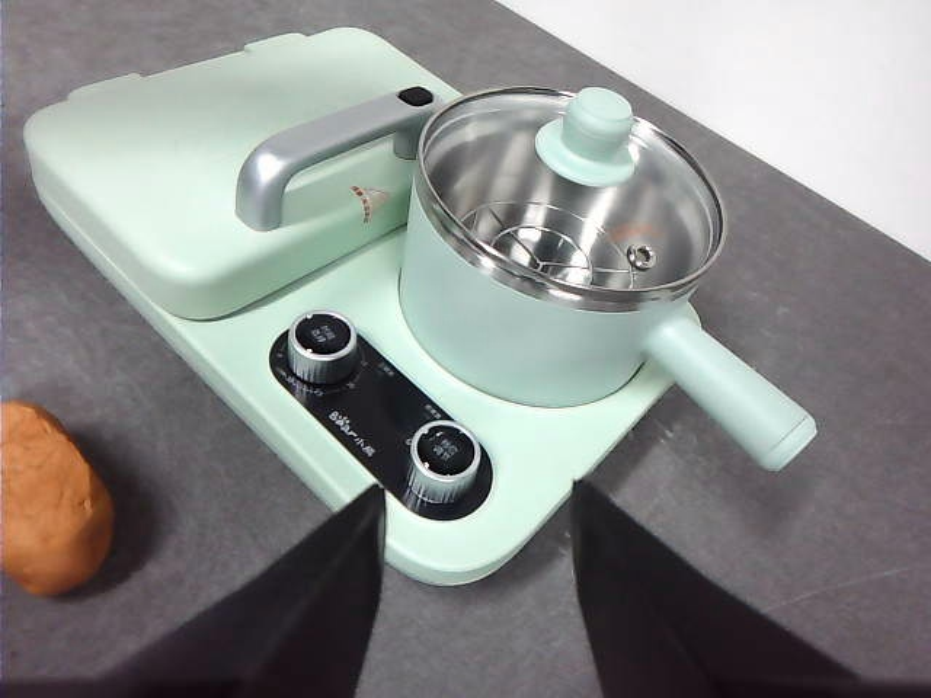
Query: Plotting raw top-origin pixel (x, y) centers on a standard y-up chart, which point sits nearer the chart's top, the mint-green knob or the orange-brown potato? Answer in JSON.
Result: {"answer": "the orange-brown potato"}
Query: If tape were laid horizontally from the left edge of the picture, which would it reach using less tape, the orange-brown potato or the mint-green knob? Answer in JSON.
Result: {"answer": "the orange-brown potato"}
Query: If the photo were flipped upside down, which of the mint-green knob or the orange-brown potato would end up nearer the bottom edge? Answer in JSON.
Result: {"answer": "the mint-green knob"}
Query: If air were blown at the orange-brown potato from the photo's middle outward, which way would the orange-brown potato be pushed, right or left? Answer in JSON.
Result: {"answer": "left"}
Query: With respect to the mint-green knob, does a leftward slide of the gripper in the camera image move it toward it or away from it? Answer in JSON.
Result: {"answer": "away from it"}
